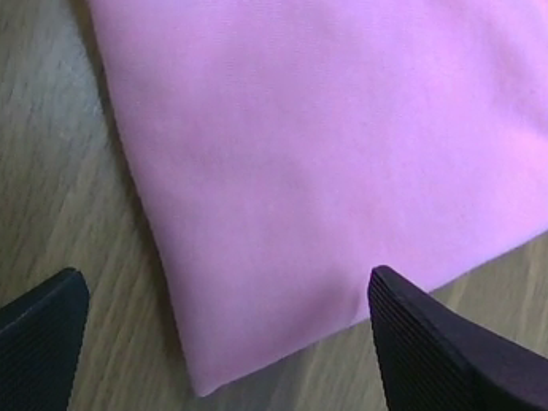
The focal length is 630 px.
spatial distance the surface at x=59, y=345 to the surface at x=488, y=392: 8.6 centimeters
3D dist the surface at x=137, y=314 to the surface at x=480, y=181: 11.2 centimeters
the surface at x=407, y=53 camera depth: 18.3 centimeters
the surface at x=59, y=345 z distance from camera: 12.8 centimeters
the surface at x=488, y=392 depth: 7.9 centimeters
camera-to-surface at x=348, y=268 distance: 18.2 centimeters
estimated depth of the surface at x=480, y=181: 19.8 centimeters
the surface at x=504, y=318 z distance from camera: 20.9 centimeters
